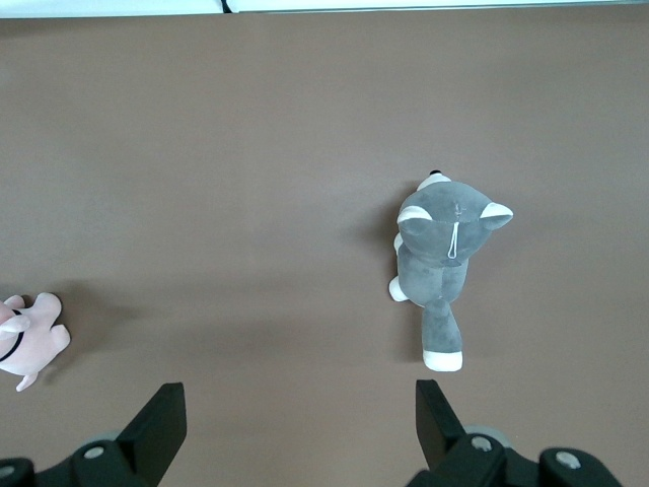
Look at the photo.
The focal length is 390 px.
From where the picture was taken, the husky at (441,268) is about 52.6 centimeters away.
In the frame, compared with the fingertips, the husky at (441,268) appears higher.
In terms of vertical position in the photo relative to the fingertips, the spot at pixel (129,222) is further up.
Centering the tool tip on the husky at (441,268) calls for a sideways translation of 16.8 centimeters to the right.
